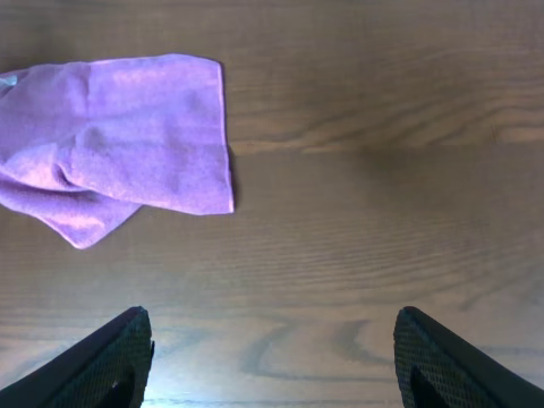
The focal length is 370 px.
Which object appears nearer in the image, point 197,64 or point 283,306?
point 283,306

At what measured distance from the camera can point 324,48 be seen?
1.414ft

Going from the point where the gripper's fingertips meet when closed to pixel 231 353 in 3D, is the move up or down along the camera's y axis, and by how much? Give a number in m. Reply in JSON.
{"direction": "down", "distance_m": 0.109}

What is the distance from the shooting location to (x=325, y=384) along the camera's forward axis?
1.152 feet

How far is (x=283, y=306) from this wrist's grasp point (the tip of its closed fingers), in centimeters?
27.9

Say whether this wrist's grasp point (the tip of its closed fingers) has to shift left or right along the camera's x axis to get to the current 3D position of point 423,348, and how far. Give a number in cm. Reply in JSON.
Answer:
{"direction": "right", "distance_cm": 3.2}

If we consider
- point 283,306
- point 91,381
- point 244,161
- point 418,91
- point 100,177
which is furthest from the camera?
point 418,91

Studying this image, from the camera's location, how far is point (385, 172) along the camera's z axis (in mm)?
400

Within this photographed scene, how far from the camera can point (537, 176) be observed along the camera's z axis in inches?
16.01

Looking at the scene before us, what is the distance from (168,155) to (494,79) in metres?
0.384

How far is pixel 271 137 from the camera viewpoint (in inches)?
15.92

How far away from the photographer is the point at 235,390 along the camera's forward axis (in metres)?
0.347

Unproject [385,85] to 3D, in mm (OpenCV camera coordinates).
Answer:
(131, -137, 424)

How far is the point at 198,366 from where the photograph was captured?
1.149ft

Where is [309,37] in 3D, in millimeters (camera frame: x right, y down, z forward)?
(45, -197, 433)

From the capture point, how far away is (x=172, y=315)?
1.179ft

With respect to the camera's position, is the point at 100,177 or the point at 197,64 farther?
the point at 197,64

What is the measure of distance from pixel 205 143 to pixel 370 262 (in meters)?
0.211

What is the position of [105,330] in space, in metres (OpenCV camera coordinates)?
(-0.037, 0.028, 0.081)

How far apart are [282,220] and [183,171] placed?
0.113 m

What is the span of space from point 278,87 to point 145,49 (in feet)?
0.526

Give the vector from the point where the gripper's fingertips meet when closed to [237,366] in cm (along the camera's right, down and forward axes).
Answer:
(-3.2, 12.1, 25.7)

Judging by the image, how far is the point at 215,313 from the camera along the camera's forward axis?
361 millimetres

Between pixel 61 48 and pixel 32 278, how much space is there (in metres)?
0.260

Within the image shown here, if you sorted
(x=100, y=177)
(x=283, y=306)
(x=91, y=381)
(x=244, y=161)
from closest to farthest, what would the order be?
1. (x=91, y=381)
2. (x=100, y=177)
3. (x=283, y=306)
4. (x=244, y=161)

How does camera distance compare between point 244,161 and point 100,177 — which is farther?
point 244,161

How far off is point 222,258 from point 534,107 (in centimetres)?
39.6
